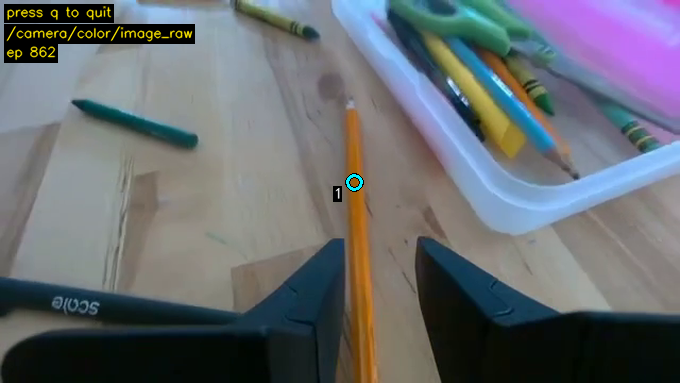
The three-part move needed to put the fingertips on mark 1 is 0.3 inches to the left, 0.2 inches up and 2.1 inches forward.
